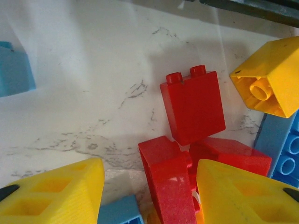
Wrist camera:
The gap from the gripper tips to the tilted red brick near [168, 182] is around 12 mm.
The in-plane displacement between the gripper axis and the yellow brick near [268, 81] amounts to 64 mm to the right and 38 mm up.
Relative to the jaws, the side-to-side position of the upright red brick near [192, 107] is 24 mm to the right.
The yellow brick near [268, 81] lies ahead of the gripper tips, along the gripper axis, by 27 mm.
